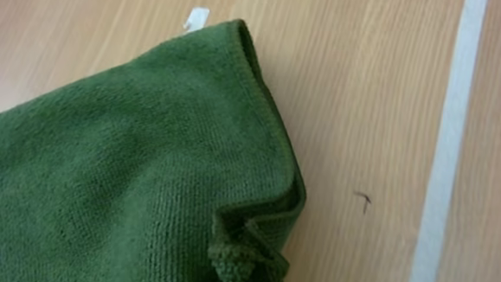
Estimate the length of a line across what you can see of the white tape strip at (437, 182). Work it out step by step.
Physical size ≈ 1.2 cm
Edge pixels: (429, 181), (452, 185)
Size in pixels = √((452 - 429)² + (185 - 181)²) = 23 px
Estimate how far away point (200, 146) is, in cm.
17.5
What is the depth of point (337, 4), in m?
0.20
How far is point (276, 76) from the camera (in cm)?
19.9
